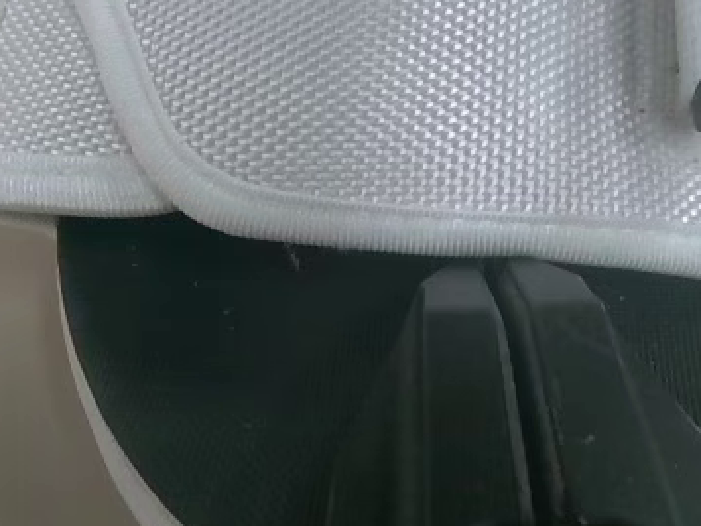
What's the distance between the point at column 497, row 424 and the point at column 609, row 424 in inches? roughly 0.3 inches
Quick one: depth of the point at column 83, row 361 in inches? roughly 4.1 inches
Kindly provide the distance between the point at column 83, row 361 and the point at column 176, row 361. In inches, please. roughly 0.5 inches
For this image, determine the depth of the point at column 660, row 257. In inches, please. roughly 3.7 inches
What distance is the point at column 176, row 361 from the camera at in inches? roughly 4.0 inches
distance camera the point at column 536, row 341
In inches, please. roughly 2.6 inches
What's the distance between the point at column 660, row 257 and the point at column 536, row 341 in inches? roughly 1.4 inches
